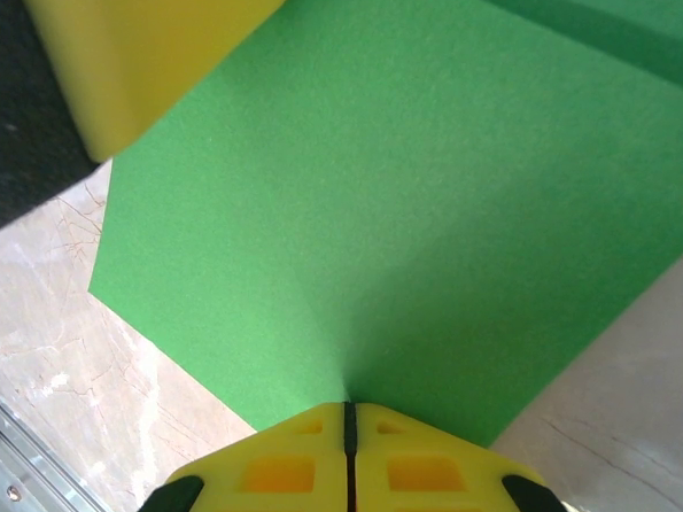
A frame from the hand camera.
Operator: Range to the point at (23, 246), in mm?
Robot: About 146mm
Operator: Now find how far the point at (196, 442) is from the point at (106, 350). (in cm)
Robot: About 4.2cm
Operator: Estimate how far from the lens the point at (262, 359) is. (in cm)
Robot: About 10.1cm
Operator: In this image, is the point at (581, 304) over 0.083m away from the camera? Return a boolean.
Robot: False
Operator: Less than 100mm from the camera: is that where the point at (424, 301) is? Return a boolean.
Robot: True
